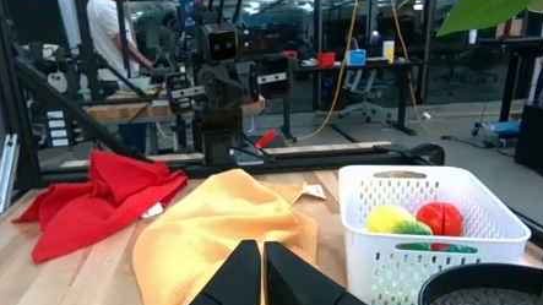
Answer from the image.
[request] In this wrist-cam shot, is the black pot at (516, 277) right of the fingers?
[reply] yes
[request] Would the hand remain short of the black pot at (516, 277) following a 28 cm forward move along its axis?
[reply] no
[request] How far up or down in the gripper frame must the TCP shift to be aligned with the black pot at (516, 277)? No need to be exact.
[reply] down 8 cm
